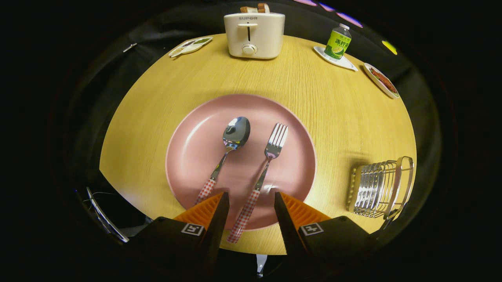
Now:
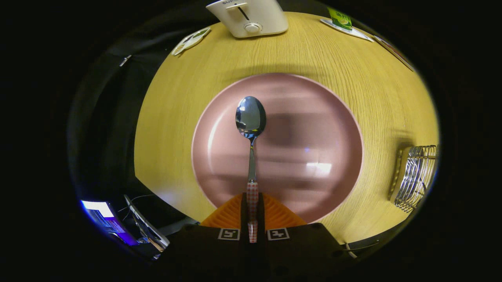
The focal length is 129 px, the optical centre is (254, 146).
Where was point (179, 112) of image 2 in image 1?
[159, 114]
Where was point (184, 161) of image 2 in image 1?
[154, 161]
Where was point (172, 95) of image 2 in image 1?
[156, 96]
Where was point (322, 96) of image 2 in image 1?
[289, 120]
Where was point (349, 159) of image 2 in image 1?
[305, 172]
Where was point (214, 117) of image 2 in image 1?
[193, 124]
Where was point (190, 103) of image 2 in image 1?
[171, 107]
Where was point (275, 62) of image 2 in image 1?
[256, 86]
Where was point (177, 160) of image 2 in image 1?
[146, 159]
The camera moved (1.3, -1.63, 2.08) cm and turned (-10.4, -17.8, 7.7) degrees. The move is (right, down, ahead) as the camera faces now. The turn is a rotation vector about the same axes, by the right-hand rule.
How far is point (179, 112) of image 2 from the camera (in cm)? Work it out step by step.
Match in image 1: (159, 114)
Lens distortion: too large to triangulate
Depth: about 21.3 cm
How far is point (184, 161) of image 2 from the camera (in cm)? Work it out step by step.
Match in image 1: (154, 161)
Lens distortion: too large to triangulate
Depth: about 19.9 cm
